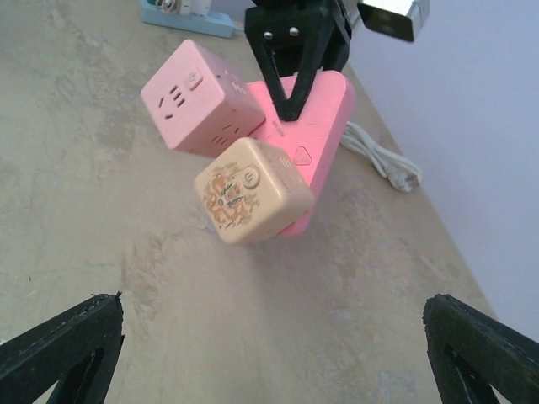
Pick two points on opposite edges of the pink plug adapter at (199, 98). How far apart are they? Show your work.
Real span ≈ 7.5 cm
Edge pixels: (158, 127), (237, 73)
Span in the image = √((237 − 158)² + (127 − 73)²) = 96 px
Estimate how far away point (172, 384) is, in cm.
26.9
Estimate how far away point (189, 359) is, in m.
0.28
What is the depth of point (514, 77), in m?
0.50
